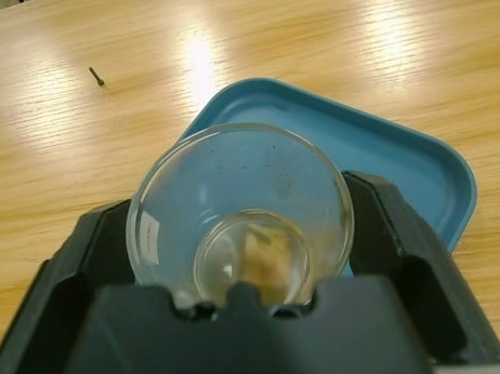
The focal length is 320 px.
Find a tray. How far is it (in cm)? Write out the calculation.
Location: (432, 175)
Opposite edges: (213, 98), (474, 207)
Size in the image = sqrt((474 - 213)^2 + (207 - 98)^2) = 283 px
True size ≈ 17.0 cm
Distance from the camera = focal length * true size / size in the image = 320 * 17.0 / 283 = 19.2 cm
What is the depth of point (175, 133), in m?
0.236
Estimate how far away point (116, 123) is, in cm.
25.2
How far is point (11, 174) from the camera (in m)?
0.255
